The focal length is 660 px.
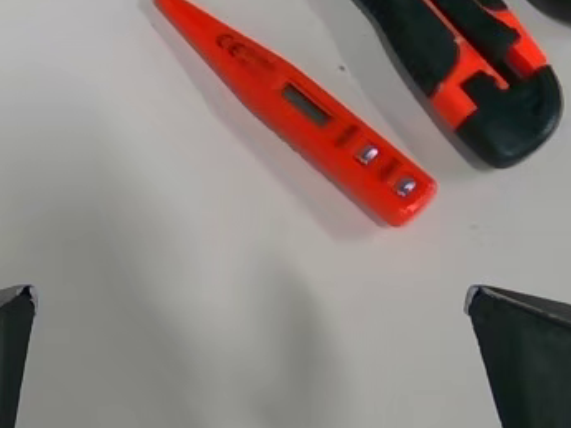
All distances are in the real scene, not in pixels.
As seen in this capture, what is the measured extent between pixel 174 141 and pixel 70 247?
0.041m

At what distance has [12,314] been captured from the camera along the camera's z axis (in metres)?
0.087

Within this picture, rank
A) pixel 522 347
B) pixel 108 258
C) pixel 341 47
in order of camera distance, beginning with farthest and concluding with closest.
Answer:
pixel 341 47 → pixel 108 258 → pixel 522 347

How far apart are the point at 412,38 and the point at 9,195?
12.0cm

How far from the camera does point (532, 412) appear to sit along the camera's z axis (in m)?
0.088

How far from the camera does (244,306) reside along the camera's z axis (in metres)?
0.171

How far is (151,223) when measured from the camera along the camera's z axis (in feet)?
0.560

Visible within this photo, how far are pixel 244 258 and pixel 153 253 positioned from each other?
0.024m

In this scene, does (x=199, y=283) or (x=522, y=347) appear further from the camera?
(x=199, y=283)

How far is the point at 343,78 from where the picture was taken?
7.91 inches

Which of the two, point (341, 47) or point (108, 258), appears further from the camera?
point (341, 47)

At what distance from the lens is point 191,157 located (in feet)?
0.591

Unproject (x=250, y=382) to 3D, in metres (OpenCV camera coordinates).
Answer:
(-0.009, 0.044, 0.166)

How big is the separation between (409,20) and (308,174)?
5.3cm

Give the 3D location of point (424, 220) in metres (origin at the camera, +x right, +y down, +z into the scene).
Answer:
(0.039, 0.002, 0.194)

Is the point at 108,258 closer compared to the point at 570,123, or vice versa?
the point at 108,258

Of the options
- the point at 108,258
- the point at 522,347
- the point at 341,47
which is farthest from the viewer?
the point at 341,47

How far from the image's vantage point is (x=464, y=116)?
0.193m

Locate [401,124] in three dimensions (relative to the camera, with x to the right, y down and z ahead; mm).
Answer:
(33, -26, 202)

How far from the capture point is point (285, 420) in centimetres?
16.5

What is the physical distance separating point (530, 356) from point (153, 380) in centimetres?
9.7

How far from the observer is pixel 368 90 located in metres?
0.202

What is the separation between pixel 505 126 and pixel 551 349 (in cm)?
11.8
